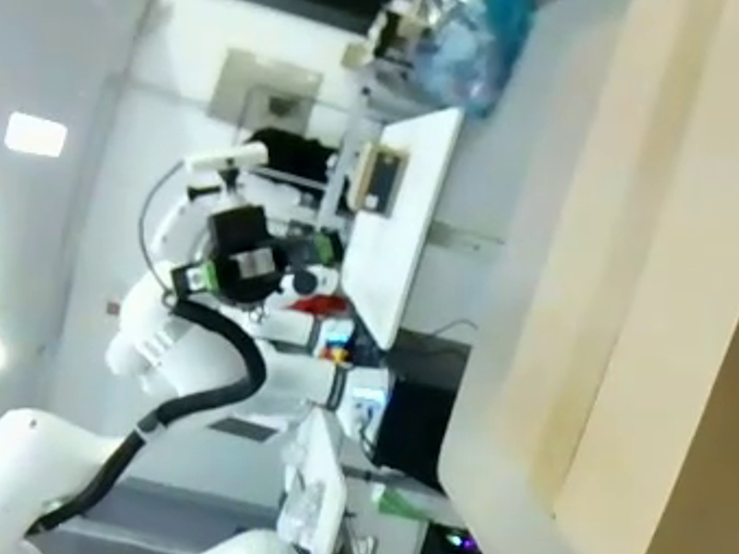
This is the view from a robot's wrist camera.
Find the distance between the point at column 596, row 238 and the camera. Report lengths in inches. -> The depth is 19.2in.
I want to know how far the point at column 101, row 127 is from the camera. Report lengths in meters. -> I'd say 5.237m.
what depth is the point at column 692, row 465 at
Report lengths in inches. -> The point at column 692, row 465 sits about 12.9in away.
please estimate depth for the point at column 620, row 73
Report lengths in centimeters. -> Around 52.4cm.
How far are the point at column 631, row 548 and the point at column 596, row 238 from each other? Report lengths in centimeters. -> Estimated: 21.2cm.
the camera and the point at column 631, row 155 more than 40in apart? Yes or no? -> No
